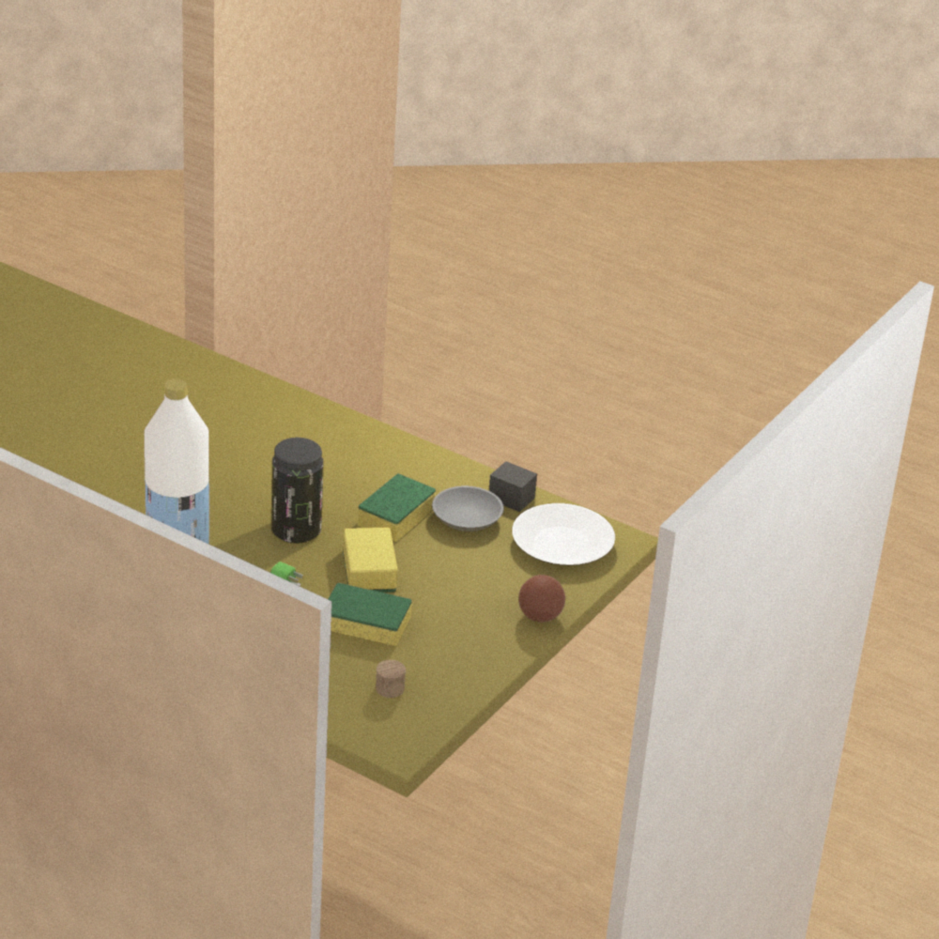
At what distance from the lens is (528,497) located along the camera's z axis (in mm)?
3573

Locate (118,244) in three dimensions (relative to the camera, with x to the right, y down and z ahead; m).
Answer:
(-0.846, -0.543, 5.720)

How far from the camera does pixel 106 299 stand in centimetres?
550.6

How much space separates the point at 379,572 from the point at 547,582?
24.1 centimetres

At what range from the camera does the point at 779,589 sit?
2989mm

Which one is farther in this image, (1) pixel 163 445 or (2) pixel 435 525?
(2) pixel 435 525

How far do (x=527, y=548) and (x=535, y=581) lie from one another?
149 millimetres

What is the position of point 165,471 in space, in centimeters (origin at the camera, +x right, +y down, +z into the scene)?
(-41.7, 0.3, 325.5)

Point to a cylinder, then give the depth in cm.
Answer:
[390,678], 317.2 cm

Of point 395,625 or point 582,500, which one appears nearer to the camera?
point 395,625

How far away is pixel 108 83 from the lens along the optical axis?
5.892 meters

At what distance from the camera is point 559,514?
3543 millimetres

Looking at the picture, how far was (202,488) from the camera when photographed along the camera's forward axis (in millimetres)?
3295

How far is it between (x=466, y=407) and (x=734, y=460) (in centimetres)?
252.2

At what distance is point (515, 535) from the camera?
11.412 feet

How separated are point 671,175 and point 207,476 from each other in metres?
3.132

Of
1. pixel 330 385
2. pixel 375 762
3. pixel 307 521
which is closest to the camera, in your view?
pixel 375 762

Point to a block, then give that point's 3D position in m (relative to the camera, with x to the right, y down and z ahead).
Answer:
[514, 485], at (0.067, 0.025, 3.545)

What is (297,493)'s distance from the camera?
3408 millimetres
